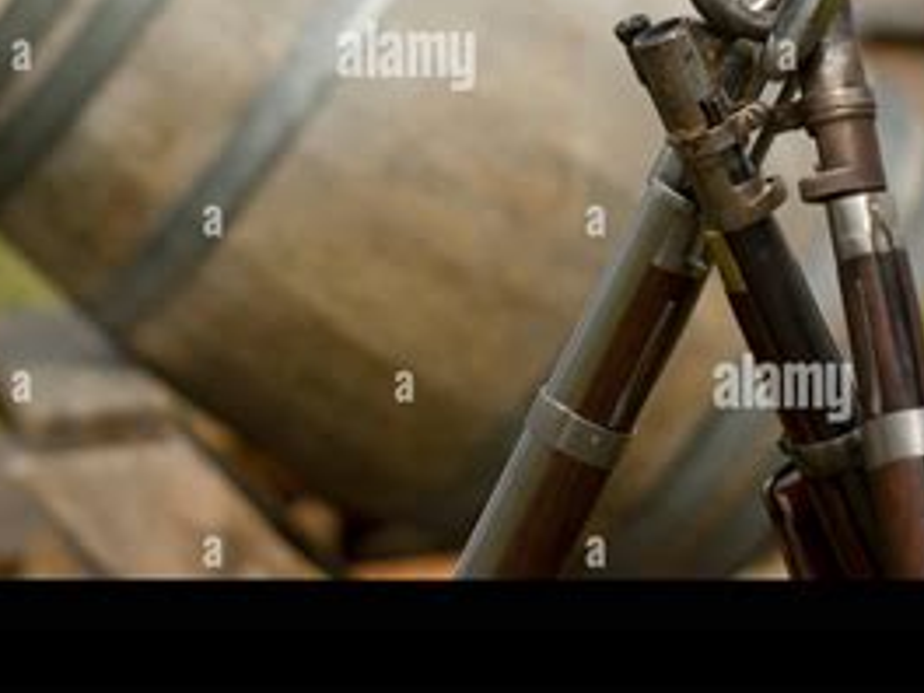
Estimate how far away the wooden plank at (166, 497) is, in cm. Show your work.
Edges: (8, 459), (323, 573)
Actual size ≈ 28.5 cm
Size in pixels = √((323 - 8)² + (573 - 459)²) = 335 px
Focal length ≈ 3510 px
Depth = focal length × actual size / size in pixels = 3510 × 28.5 / 335 = 298.6 cm
